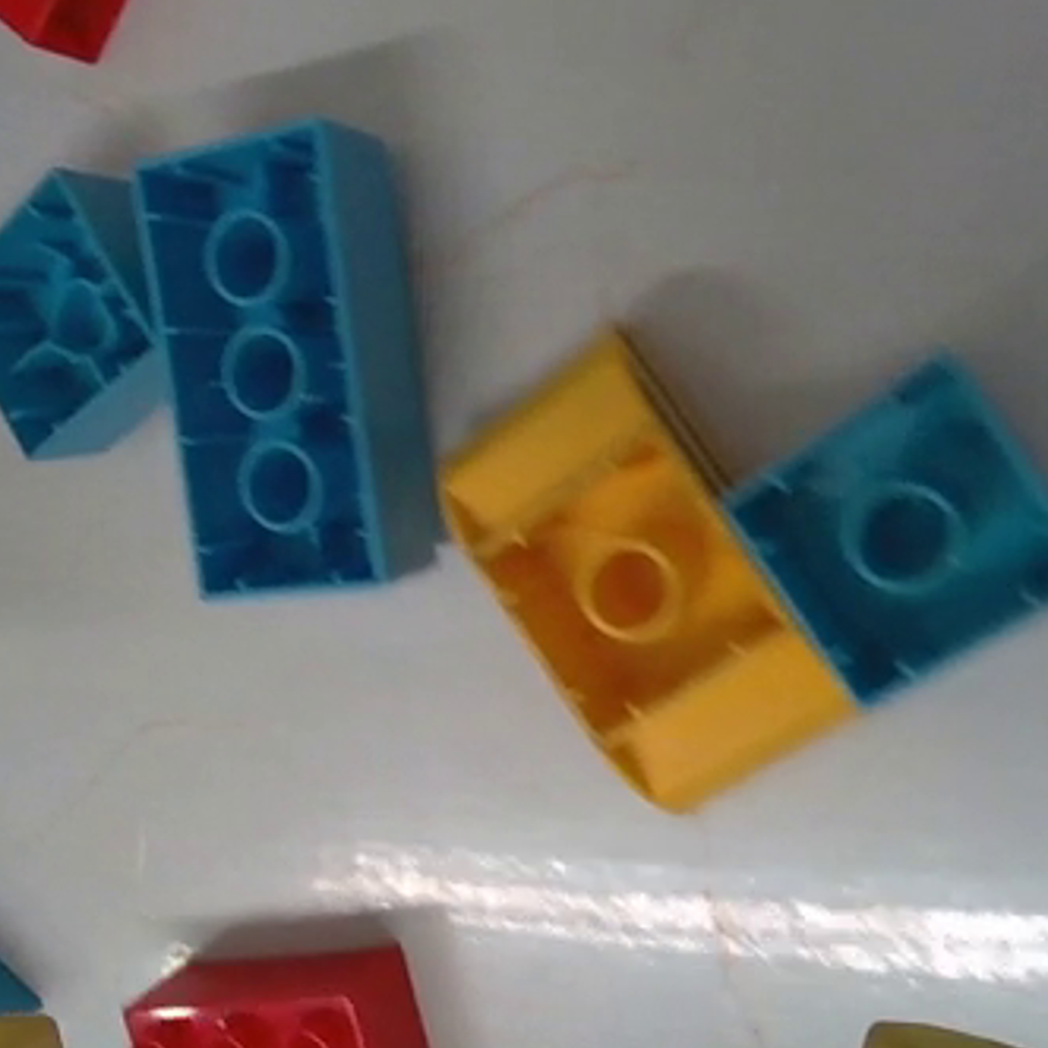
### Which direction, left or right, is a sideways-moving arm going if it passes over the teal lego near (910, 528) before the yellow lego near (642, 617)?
left

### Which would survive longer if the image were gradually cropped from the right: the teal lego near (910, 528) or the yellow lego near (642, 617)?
the yellow lego

